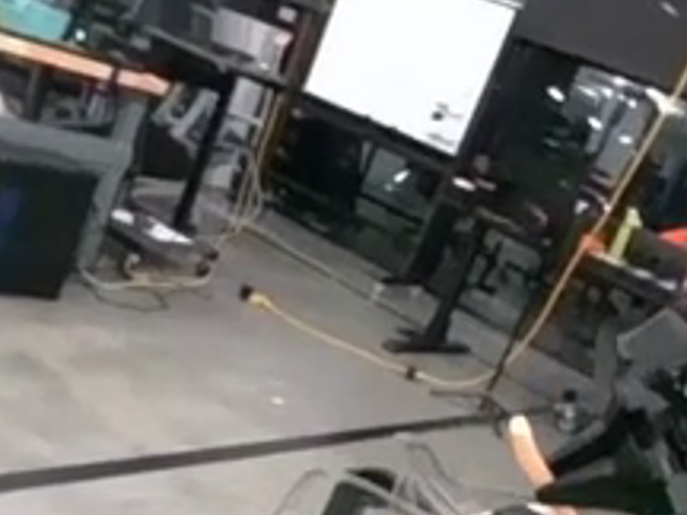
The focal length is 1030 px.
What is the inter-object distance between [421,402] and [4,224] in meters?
1.720

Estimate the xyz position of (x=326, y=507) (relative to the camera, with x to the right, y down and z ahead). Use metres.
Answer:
(-0.014, 0.188, 0.763)

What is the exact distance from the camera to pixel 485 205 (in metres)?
4.433

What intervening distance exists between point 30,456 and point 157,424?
530 millimetres

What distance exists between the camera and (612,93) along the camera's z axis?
4.894 meters

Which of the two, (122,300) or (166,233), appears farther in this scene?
(166,233)

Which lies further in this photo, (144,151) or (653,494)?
(144,151)

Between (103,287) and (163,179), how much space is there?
104.3 centimetres

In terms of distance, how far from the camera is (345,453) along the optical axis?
10.580 ft

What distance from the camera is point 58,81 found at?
3924 millimetres

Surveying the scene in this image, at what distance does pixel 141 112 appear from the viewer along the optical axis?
3.861m

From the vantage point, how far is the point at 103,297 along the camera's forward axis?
3.789 meters

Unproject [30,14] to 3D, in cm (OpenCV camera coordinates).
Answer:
(-104.3, -79.9, 347.0)

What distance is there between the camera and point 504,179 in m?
4.382

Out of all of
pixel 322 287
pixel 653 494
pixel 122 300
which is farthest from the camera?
pixel 322 287

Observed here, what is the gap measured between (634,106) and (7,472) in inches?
136.45

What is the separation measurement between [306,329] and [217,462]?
1589mm

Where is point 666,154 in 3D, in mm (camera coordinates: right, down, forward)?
(1409, -439, 4734)

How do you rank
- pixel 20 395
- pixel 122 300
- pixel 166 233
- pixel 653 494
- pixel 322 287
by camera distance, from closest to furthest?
pixel 653 494
pixel 20 395
pixel 122 300
pixel 166 233
pixel 322 287

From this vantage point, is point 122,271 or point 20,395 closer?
point 20,395

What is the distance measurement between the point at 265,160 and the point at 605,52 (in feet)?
6.298

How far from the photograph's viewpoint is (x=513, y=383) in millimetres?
4692

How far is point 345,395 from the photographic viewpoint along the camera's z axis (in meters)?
3.738
